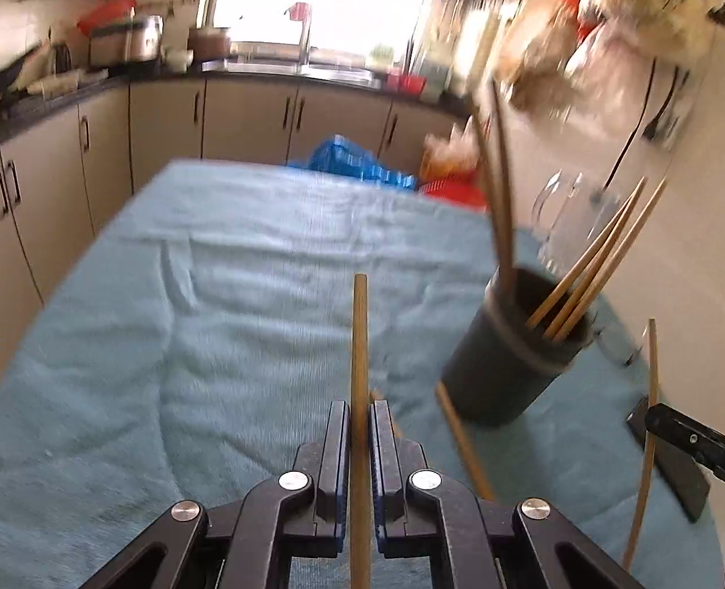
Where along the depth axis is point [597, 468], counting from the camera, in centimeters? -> 22.9cm
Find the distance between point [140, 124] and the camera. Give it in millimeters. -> 1135mm
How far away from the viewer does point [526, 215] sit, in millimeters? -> 919mm
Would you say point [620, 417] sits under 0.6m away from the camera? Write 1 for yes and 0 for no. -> 1
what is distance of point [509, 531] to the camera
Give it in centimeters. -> 5.7cm
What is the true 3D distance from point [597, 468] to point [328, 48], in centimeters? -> 199.1cm
